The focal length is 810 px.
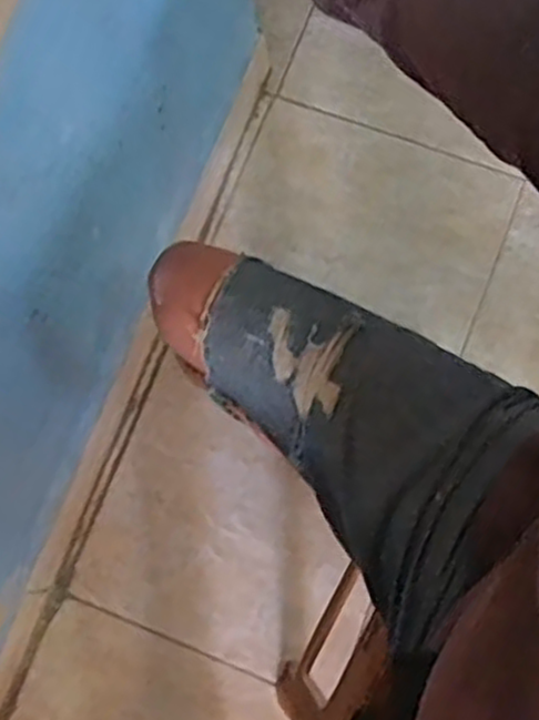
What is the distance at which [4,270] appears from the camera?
0.715m

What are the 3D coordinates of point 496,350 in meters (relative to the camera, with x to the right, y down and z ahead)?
(0.329, -0.014, 1.178)

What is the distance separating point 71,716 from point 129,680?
0.090 m

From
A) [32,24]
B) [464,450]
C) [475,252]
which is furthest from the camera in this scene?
[475,252]

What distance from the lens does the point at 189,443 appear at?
1154mm

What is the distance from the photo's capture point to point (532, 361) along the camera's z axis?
1.166m

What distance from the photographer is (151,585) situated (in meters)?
1.107

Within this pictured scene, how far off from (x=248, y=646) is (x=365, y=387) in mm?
620

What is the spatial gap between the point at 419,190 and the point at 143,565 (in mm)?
675

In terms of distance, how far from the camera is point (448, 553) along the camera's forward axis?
0.523m

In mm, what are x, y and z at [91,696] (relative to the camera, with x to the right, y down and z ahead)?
(-240, 453, 1075)

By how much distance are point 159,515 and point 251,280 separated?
1.903 feet

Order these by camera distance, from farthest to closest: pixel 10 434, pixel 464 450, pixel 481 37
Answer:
pixel 10 434 → pixel 464 450 → pixel 481 37

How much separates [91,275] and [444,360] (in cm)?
44.6

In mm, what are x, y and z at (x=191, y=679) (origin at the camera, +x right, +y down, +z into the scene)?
(-105, 430, 1073)

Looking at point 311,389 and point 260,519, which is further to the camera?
point 260,519

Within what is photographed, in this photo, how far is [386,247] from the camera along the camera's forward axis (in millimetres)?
1206

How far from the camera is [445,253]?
1.195m

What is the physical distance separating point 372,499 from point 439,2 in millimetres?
312

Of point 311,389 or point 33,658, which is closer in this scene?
point 311,389

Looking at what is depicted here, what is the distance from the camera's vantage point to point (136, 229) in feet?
3.214

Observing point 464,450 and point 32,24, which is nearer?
point 464,450

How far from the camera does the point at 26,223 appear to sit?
726 millimetres
